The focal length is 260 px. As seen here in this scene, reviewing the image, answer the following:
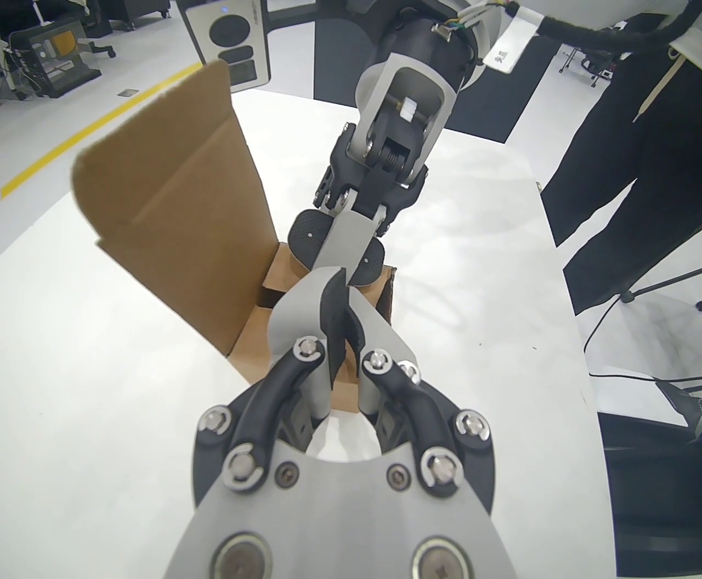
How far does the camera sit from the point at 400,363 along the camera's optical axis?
8.9 cm

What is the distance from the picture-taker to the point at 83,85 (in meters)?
1.827

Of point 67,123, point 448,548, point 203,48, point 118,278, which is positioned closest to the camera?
point 448,548

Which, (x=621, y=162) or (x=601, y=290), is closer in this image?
(x=621, y=162)

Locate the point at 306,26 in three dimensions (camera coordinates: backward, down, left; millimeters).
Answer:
(-3199, -3479, 468)

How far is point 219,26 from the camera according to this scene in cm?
10.6

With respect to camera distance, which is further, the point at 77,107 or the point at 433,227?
the point at 77,107

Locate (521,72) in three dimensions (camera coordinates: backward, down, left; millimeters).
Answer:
(-734, -670, -544)

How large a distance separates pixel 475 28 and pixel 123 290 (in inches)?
12.81

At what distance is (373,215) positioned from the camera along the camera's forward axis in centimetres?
12.4

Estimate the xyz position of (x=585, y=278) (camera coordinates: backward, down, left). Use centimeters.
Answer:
(-70.9, -4.1, -69.3)

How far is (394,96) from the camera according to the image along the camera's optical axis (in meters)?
0.123

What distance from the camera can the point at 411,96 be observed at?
121 mm

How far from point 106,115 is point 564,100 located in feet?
14.302

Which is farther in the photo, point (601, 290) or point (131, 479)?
point (601, 290)

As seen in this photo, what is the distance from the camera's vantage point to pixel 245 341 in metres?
0.155

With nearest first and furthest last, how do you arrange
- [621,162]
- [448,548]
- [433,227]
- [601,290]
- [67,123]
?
1. [448,548]
2. [433,227]
3. [621,162]
4. [601,290]
5. [67,123]

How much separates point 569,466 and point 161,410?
0.311 meters

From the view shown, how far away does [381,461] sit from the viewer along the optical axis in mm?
60

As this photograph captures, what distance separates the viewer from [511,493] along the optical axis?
0.174m

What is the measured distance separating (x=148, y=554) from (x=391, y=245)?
31.4cm

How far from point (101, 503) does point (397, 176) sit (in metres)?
0.264

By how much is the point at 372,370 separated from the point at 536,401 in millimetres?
211
